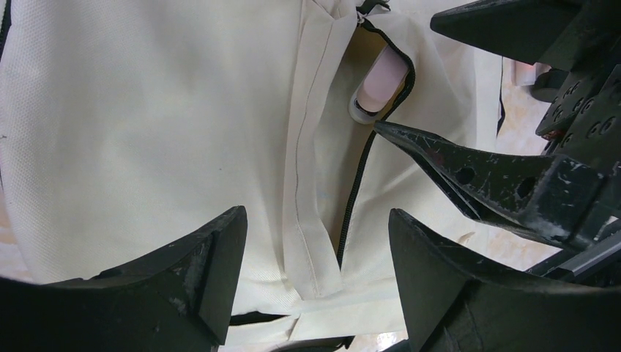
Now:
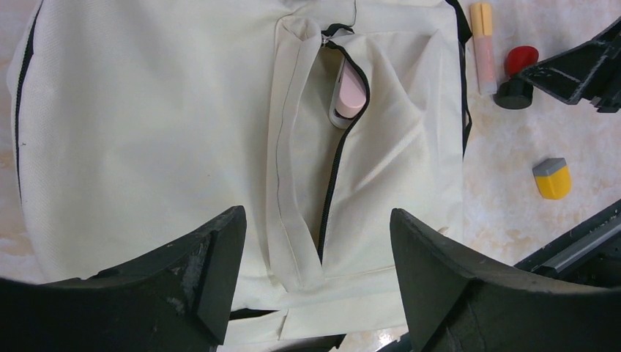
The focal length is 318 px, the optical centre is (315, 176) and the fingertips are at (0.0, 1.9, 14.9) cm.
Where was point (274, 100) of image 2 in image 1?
[298, 87]
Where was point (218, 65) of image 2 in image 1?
[236, 43]
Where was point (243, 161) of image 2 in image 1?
[258, 156]
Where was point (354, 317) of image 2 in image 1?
[366, 319]
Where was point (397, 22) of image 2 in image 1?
out of view
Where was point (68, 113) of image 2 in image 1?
[58, 98]
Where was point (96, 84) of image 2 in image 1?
[91, 63]
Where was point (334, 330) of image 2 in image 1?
[345, 331]
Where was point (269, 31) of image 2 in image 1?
[294, 4]
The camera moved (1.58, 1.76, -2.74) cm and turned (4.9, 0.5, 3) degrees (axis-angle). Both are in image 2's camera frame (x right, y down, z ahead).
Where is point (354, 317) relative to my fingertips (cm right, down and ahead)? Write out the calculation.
Same point in image 1: (366, 319)
Lens distortion: small
Corrected for the turn = (366, 319) rotated by (-4.9, -0.5, -3) degrees = (374, 350)
Parallax in y = 350 - 317 = 33 px
Pixels from centre = 350 - 176 = 174 px
Depth = (focal length · move down - pixels from centre · move ahead) / parallax = (318 · 1.76 - 174 · (-2.74)) / 33 = (559.68 - (-476.76)) / 33 = 1036.44 / 33 = 31.4 cm
Right of the camera = (x - centre x) · depth / focal length = (354 - 315) · 31.4 / 318 = 3.9 cm
Down from the camera = (y - centre y) · depth / focal length = (317 - 176) · 31.4 / 318 = 13.9 cm
Offset = (right, down, depth) - fingertips = (3.9, 13.9, 31.4) - (0.0, 1.9, 14.9) = (3.9, 12.0, 16.5) cm
Between the fingers? no
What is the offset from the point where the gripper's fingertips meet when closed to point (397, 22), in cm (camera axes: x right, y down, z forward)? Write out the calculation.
Same point in image 1: out of view, so can't triangulate
Depth by eye ≈ 32.0 cm
Right of the camera = (x - centre x) · depth / focal length = (397 - 315) · 32.0 / 318 = 8.3 cm
Down from the camera = (y - centre y) · depth / focal length = (22 - 176) · 32.0 / 318 = -15.5 cm
Offset = (right, down, depth) - fingertips = (8.3, -15.5, 32.0) - (0.0, 1.9, 14.9) = (8.3, -17.4, 17.1) cm
Between the fingers? no
